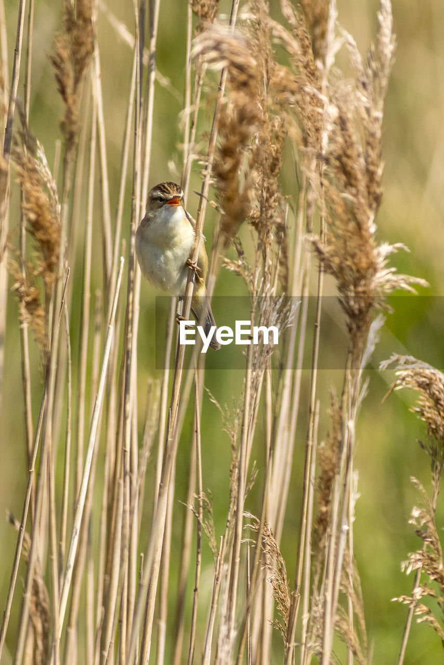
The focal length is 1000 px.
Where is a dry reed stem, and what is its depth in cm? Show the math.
Pixel: (85, 305)
Opposite edges: (77, 494), (93, 100)
Span in the image = √((93 − 77)² + (494 − 100)²) = 394 px
Physical span ≈ 27.9 cm
Distance from the camera = focal length × physical span ÷ span in the image = 1000 × 27.9 ÷ 394 = 70.8 cm
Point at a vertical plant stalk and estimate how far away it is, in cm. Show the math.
Pixel: (128, 359)
Opposite edges: (123, 662), (138, 14)
Span in the image = √((138 − 123)² + (662 − 14)²) = 648 px
Physical span ≈ 43.1 cm
Distance from the camera = focal length × physical span ÷ span in the image = 1000 × 43.1 ÷ 648 = 66.5 cm
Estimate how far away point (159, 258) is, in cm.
80.0
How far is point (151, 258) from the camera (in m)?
0.803
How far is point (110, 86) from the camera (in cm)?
103.6
